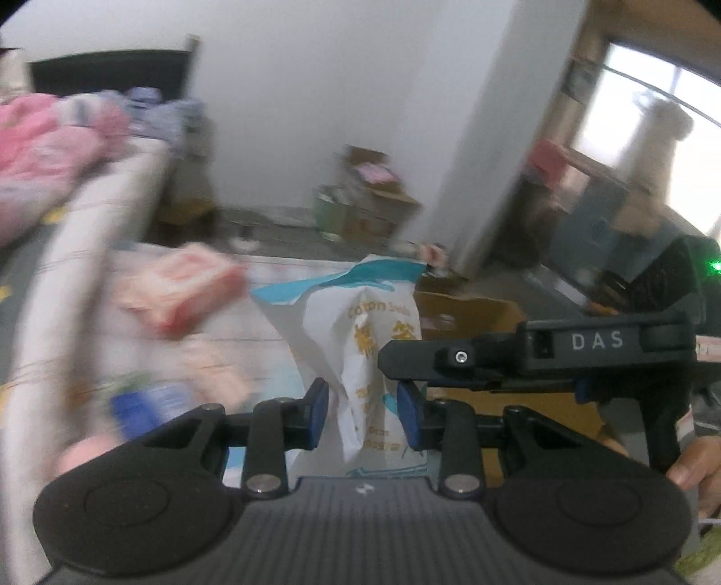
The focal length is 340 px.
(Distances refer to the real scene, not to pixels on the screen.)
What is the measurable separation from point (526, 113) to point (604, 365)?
1802mm

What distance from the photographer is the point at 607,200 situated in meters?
1.78

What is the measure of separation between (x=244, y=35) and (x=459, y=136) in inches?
49.70

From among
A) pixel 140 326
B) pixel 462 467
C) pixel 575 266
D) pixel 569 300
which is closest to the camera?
pixel 462 467

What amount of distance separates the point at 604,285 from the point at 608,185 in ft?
3.93

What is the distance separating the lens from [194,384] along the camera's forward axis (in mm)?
376

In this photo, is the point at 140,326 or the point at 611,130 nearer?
the point at 140,326

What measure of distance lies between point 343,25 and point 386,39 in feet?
0.88

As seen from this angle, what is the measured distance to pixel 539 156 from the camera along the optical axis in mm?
2226

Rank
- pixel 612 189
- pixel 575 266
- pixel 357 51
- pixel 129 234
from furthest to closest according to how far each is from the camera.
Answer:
pixel 575 266 → pixel 612 189 → pixel 357 51 → pixel 129 234

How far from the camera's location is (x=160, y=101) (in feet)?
3.92

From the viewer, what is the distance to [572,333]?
0.297 ft

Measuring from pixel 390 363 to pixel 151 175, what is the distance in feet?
3.37

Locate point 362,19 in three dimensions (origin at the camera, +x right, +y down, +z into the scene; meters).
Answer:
(-0.014, -1.597, 1.351)

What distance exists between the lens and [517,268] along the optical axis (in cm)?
242.5

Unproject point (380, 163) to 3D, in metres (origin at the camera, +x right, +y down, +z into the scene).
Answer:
(0.095, -0.911, 1.991)

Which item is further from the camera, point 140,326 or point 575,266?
point 575,266

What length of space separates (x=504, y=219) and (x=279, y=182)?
1.33 meters

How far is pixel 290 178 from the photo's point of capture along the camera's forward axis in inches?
73.90

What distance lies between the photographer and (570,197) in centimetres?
213.8

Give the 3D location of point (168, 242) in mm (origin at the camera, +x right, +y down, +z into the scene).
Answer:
(-835, -274, 1233)

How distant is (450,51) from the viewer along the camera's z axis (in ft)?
4.60

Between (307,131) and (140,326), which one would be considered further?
(307,131)
